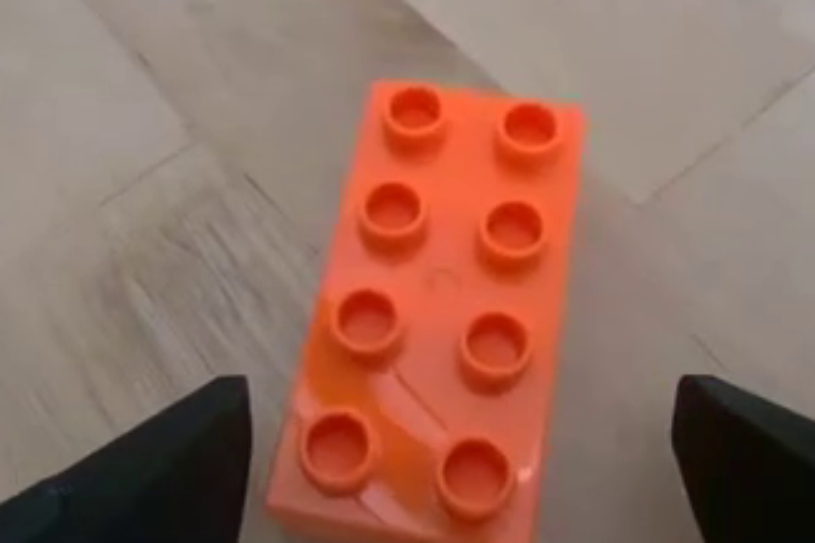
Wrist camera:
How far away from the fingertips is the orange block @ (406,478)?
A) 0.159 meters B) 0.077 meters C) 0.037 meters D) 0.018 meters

D

